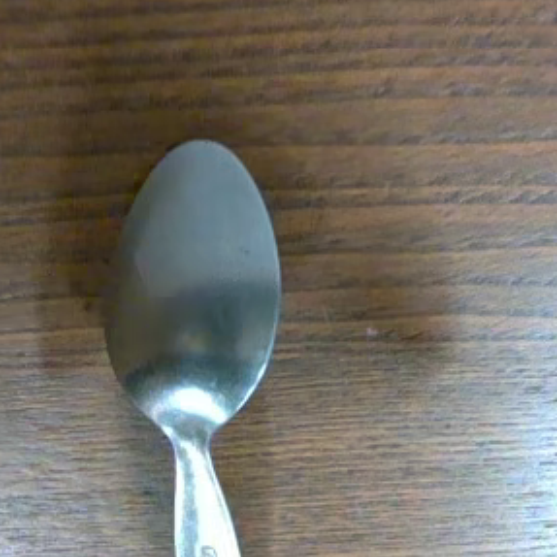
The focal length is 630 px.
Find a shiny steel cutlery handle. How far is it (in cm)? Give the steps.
Location: (206, 546)
Opposite edges: (175, 532), (231, 526)
Span in the image = √((231 - 175)² + (532 - 526)²) = 56 px
Physical span ≈ 1.0 cm
Distance = focal length × physical span / span in the image = 630 × 1.0 / 56 = 11.2 cm
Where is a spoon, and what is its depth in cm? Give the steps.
Location: (198, 282)
Opposite edges: (115, 372), (254, 387)
Span in the image = √((254 - 115)² + (387 - 372)²) = 140 px
Physical span ≈ 2.2 cm
Distance = focal length × physical span / span in the image = 630 × 2.2 / 140 = 9.9 cm
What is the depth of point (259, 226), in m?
0.100
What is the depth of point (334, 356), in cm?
11.4
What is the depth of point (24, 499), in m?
0.120
